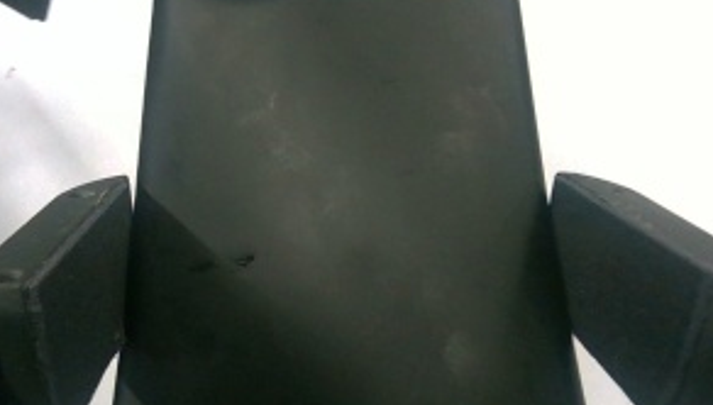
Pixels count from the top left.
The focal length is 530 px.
[request] how far away is the point at column 279, row 320 from the point at column 680, row 172
Measure in centimeters. Return JSON.
[reply] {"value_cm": 17.0}
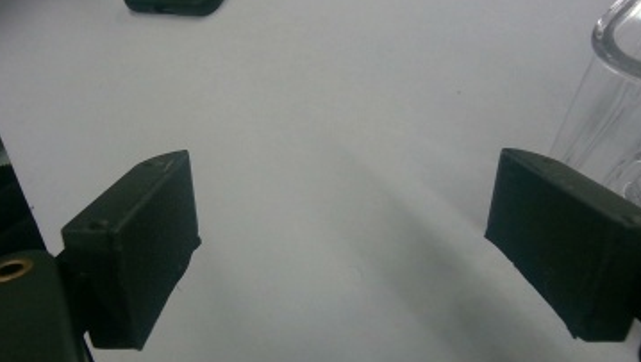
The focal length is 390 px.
[request] how far away is the point at column 361, row 6 from the point at column 402, row 218
Measure in centimeters. Return JSON.
[reply] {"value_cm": 12.3}
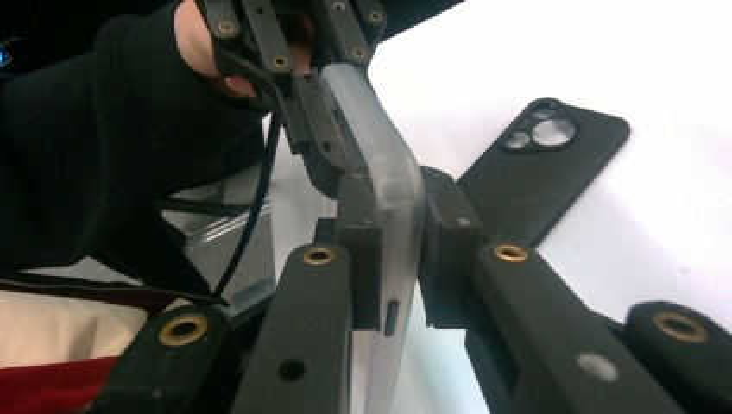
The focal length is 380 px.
[request] how far away is the point at column 299, row 385 from the point at column 498, row 278
Measure in centimeters. Return JSON.
[reply] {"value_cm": 3.9}
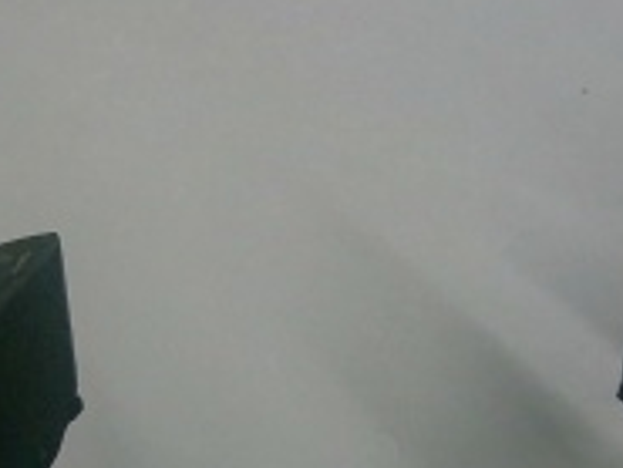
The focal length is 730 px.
[request] how far away is the point at column 85, row 452 from the point at column 99, row 200
Measure in centimeters. Return JSON.
[reply] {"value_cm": 6.7}
